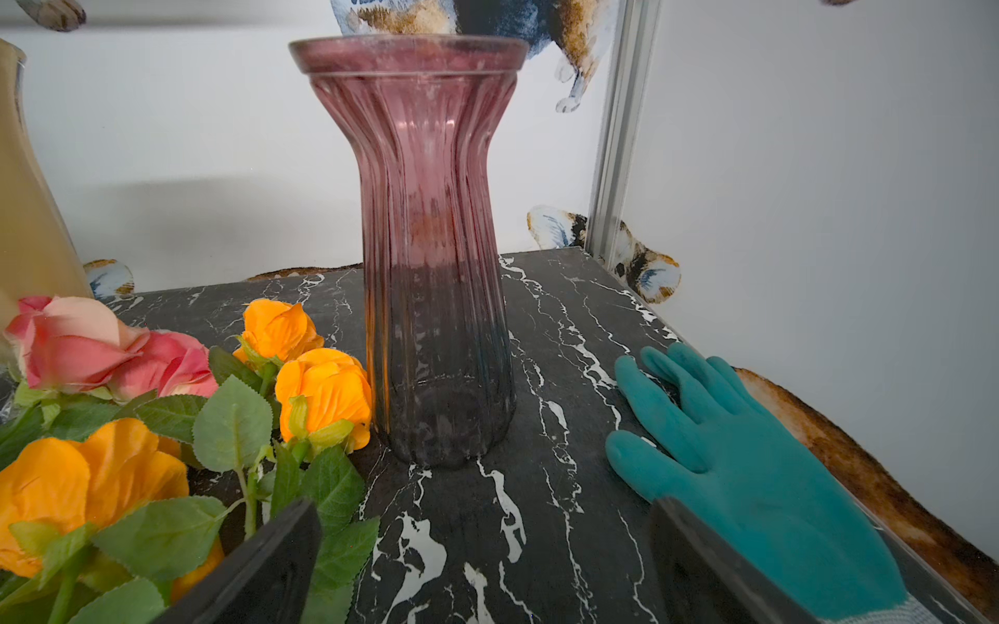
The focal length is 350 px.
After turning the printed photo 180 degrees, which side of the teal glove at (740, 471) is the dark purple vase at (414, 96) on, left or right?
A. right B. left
A.

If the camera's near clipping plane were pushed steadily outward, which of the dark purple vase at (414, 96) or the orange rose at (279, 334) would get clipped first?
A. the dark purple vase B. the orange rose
A.

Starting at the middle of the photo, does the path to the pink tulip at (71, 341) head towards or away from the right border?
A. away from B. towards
A.

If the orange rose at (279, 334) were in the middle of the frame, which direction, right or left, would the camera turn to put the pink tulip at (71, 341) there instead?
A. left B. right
A.

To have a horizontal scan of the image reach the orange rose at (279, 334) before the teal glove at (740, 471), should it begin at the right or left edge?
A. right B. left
B.

